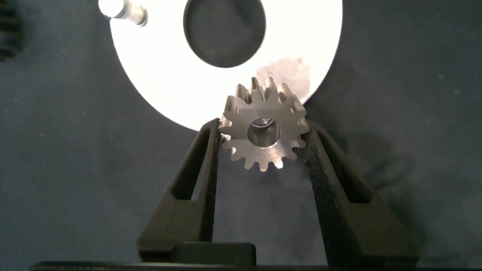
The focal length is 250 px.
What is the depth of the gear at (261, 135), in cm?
11.4
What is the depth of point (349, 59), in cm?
15.6
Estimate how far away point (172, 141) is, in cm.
17.3
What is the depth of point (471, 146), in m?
0.171
